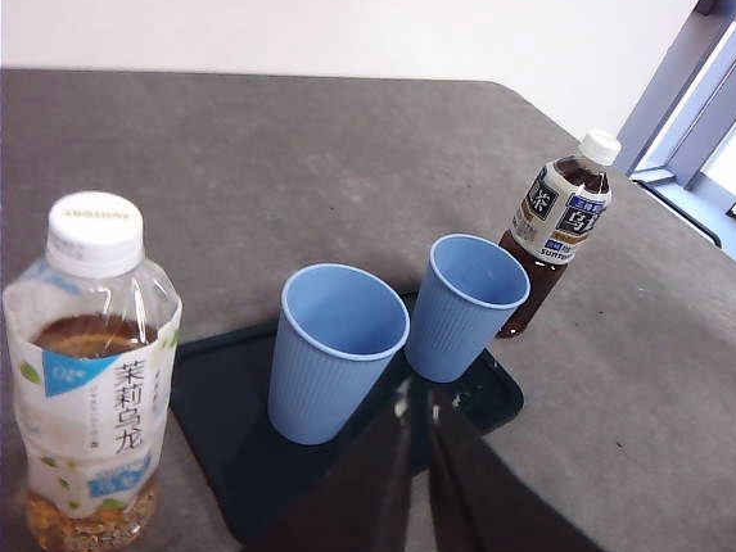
<question>Quick sanity check: is the pale bottle at (91, 371) closer than 3 in to the end effector tips? (yes/no)</question>
<answer>No.</answer>
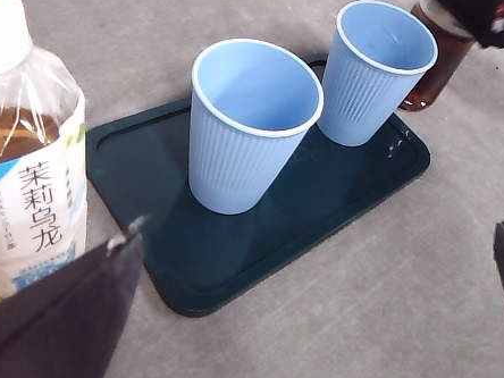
<question>Quick sanity check: is the light bottle at (3, 150) closer than 2 in to the end effector tips? (yes/no)</question>
<answer>No.</answer>
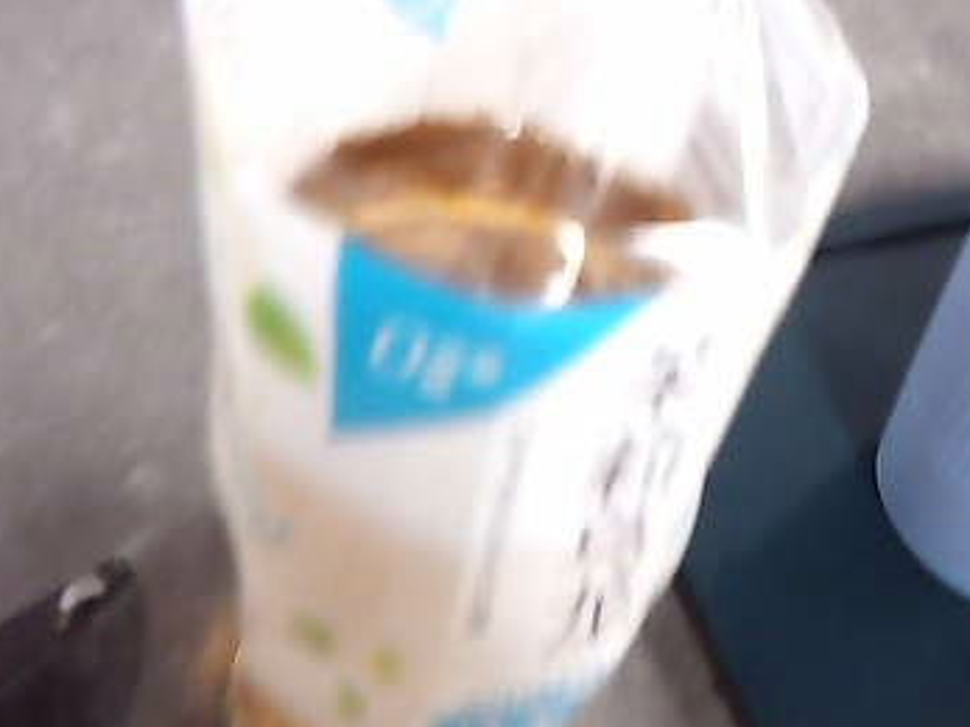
<question>Quick sanity check: is the bottle at (510, 398) closer than 0.48 in to the end effector tips? (yes/no)</question>
<answer>No.</answer>
